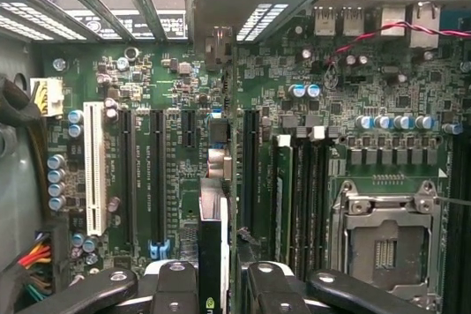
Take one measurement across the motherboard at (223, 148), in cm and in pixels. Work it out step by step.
Physical size ≈ 27.5 cm
Edge pixels: (48, 132), (451, 171)
Apparent size = √((451 - 48)² + (171 - 132)²) = 405 px
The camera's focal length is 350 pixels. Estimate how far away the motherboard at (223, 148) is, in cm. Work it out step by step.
Distance = focal length × physical size / apparent size = 350 × 27.5 / 405 = 23.8 cm
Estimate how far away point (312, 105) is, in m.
0.23
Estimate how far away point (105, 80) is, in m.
0.22
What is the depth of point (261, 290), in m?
0.09
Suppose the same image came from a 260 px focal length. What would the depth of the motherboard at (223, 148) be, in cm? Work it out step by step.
Distance = focal length × physical size / apparent size = 260 × 27.5 / 405 = 17.7 cm
